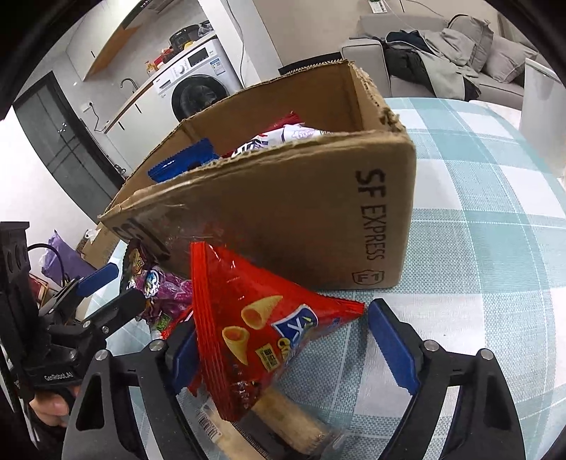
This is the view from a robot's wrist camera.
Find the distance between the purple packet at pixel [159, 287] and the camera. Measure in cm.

14.0 centimetres

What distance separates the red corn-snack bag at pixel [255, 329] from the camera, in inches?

3.3 inches

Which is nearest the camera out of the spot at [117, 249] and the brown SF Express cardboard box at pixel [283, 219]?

The brown SF Express cardboard box at pixel [283, 219]

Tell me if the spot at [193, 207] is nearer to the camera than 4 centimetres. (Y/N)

N

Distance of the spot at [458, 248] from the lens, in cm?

12.8 centimetres

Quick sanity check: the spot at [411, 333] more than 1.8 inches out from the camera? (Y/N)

Y

